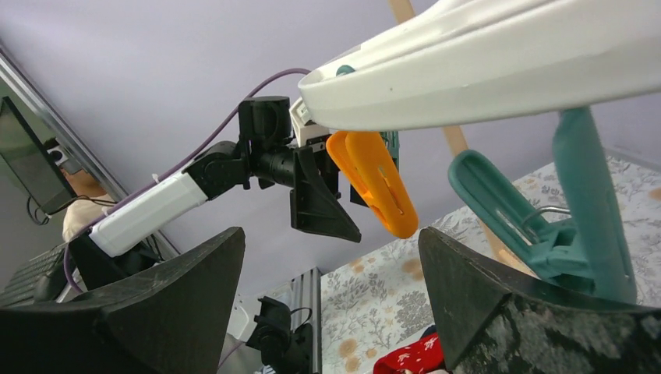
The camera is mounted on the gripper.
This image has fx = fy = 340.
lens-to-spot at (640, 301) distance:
44.1 cm
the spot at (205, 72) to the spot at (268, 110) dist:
38.6 cm
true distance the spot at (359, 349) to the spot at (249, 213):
43.3 cm
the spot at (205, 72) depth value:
73.4 cm
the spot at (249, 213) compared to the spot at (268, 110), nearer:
The spot at (268, 110)
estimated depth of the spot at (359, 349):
61.1 cm
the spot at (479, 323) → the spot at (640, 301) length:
52.3 cm
